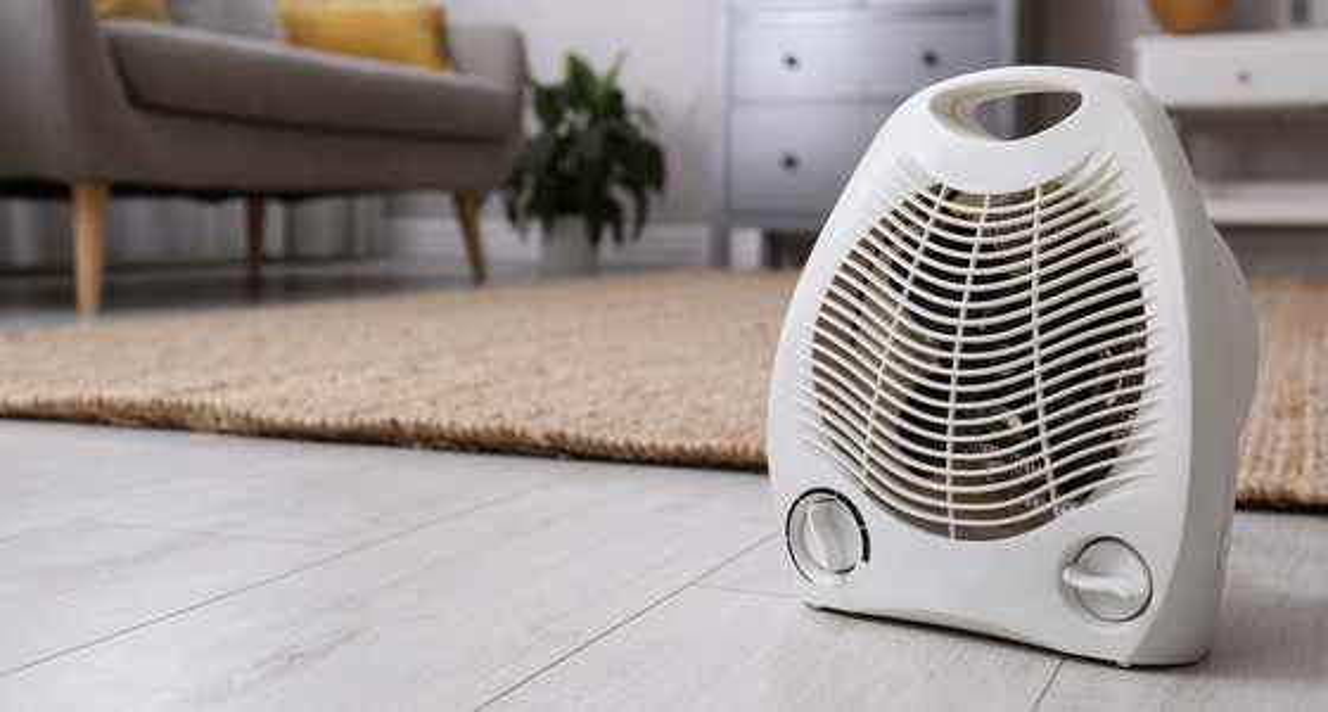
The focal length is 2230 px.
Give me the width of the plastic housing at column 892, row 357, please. 216 millimetres wide.
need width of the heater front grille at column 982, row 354 Around 161 millimetres across.
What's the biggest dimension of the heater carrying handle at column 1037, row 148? I'd say 114 millimetres.
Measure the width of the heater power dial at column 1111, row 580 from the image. It measures about 35 millimetres.
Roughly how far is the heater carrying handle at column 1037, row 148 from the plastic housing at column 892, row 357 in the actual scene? Approximately 117 millimetres.
